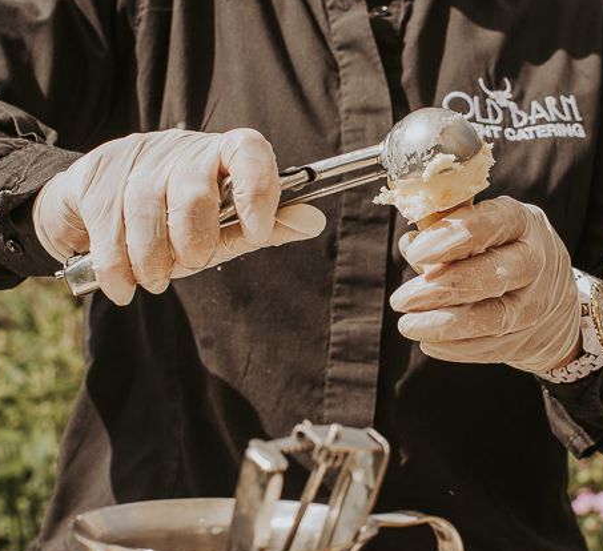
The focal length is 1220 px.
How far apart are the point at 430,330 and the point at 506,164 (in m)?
0.44

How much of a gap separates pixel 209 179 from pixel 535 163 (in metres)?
0.64

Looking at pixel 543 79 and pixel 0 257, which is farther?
pixel 543 79

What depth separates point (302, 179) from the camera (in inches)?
45.9

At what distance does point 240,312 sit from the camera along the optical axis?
1.58m

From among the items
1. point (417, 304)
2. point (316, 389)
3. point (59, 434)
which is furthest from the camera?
point (59, 434)

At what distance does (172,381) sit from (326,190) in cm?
52

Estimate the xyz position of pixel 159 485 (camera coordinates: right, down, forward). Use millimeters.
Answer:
(-184, 271, 1587)

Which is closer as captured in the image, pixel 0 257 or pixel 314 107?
pixel 0 257

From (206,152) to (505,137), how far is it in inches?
23.6

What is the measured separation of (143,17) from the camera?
5.43ft

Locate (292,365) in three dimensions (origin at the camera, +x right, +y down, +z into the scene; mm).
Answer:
(-12, 115, 1558)

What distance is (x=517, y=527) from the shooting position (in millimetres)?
1593

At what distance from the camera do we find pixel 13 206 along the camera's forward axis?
1282mm

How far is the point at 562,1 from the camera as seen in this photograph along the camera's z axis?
180 cm

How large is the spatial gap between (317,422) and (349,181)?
0.47 m

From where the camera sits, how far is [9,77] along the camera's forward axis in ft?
5.17

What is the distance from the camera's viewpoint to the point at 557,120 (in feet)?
5.42

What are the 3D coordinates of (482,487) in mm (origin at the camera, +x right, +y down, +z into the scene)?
(237, 279, 1591)

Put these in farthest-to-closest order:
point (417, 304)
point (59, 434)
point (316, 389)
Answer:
point (59, 434) → point (316, 389) → point (417, 304)

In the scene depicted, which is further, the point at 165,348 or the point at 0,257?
the point at 165,348

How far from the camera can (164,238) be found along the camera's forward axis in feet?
3.74

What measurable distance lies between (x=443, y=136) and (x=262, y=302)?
578 mm
